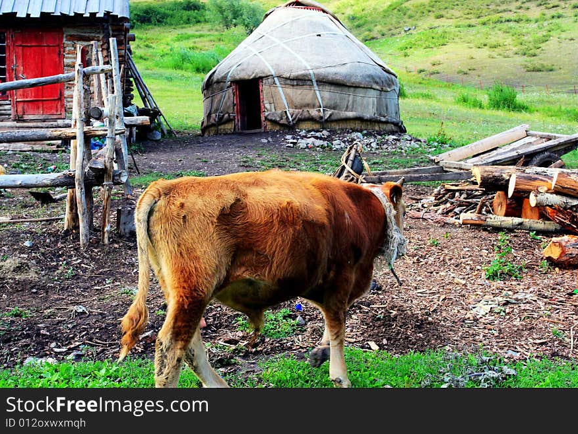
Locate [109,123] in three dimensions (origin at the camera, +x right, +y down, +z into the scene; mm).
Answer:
(-2362, -1222, 7797)

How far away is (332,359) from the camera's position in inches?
166

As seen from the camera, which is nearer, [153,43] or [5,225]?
[5,225]

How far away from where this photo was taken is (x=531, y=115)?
25.5 meters

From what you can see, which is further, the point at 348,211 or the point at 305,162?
the point at 305,162

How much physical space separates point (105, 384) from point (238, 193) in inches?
61.8

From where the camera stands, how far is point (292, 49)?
18734 millimetres

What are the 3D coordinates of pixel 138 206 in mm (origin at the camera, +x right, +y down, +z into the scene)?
(-888, -62, 3514)

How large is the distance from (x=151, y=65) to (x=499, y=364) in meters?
36.1

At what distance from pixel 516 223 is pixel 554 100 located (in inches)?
1004

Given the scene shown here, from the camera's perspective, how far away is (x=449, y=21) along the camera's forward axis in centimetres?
6266

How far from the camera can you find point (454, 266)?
23.4 feet

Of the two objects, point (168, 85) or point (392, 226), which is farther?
point (168, 85)

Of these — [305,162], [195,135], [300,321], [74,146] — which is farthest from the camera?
[195,135]

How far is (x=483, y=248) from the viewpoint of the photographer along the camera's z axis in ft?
25.3

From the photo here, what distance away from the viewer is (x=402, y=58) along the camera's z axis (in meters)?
49.9

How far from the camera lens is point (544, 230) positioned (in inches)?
321

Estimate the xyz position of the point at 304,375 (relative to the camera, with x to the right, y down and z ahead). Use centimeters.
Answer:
(11, 115, 432)

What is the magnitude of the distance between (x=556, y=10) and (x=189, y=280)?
214ft

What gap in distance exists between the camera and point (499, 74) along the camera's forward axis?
42.4 m

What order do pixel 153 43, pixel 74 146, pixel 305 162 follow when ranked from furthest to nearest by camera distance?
pixel 153 43, pixel 305 162, pixel 74 146

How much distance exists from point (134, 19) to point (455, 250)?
57998 millimetres

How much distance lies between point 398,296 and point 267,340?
171 cm
